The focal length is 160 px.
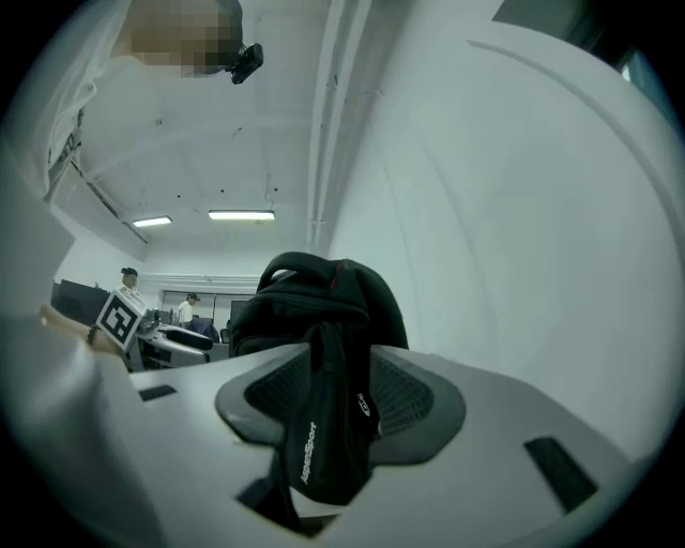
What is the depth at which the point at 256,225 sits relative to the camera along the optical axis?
3382mm

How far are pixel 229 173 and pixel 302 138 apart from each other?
1.397m

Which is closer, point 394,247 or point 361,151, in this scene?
point 394,247

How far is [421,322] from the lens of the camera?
604 millimetres

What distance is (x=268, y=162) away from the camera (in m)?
2.102

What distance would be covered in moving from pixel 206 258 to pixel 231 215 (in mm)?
1839

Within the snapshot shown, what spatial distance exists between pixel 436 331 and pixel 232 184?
3.438m

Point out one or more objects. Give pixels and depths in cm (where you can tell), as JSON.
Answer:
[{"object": "black strap", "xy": [316, 427]}, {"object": "backpack", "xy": [309, 300], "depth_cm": 19.0}]

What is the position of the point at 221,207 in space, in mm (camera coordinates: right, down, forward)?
(-2537, -1332, 2780)

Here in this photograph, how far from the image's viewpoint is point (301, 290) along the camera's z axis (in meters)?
0.200

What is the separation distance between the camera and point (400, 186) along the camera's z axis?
770mm

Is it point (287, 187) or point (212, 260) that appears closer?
point (287, 187)

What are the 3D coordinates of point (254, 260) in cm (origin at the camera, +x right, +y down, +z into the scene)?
(-207.8, -24.1, 351.9)

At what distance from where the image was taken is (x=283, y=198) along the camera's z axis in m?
2.860

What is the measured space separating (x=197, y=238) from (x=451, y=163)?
495.0 cm

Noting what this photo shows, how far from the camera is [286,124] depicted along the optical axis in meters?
1.603

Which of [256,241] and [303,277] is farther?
[256,241]

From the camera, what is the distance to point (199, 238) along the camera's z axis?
327.1 centimetres
